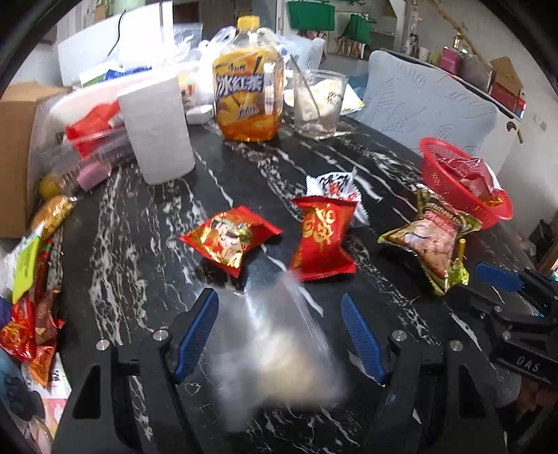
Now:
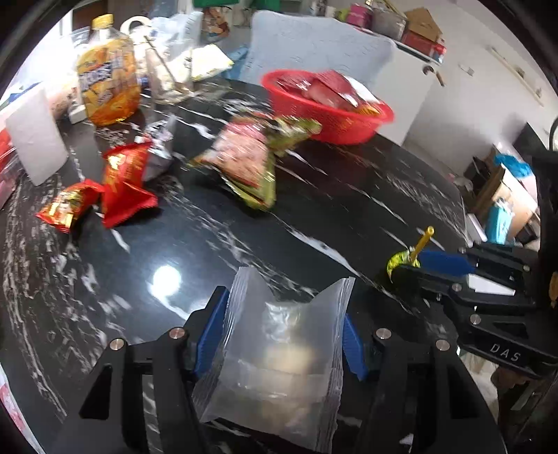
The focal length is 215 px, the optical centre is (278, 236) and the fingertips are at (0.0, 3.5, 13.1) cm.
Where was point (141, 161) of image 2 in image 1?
[346, 223]
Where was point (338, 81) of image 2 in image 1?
[487, 174]
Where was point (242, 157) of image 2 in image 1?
[440, 250]
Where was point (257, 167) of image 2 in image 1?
[447, 261]
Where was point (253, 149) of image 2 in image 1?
[447, 244]
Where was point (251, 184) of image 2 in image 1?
[441, 276]
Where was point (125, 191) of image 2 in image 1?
[331, 253]
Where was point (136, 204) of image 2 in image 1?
[338, 268]
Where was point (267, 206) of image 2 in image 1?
[444, 294]
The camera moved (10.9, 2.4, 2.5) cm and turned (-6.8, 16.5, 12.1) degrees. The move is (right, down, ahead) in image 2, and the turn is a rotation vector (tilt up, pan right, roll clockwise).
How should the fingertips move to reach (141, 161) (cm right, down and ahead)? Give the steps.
Match in image 1: (346, 223)
Lens distortion: too large to triangulate
Depth by eye ≈ 13.5 cm
Right of the camera ≈ -10.7 cm
Down from the camera ≈ -5.8 cm
From the fingertips = (right, down, depth) - fingertips = (-10.7, -5.8, 13.5) - (0.0, 3.5, 13.1) = (-10.7, -9.3, 0.4) cm
Between the fingers? no
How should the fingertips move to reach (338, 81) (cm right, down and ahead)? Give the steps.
Match in image 1: (487, 174)
Lens distortion: too large to triangulate
Depth by eye ≈ 17.5 cm
Right of the camera ≈ 6.3 cm
Down from the camera ≈ -16.2 cm
From the fingertips = (right, down, depth) - fingertips = (6.3, -16.2, 17.5) - (0.0, 3.5, 13.1) = (6.3, -19.7, 4.4) cm
Between the fingers? no
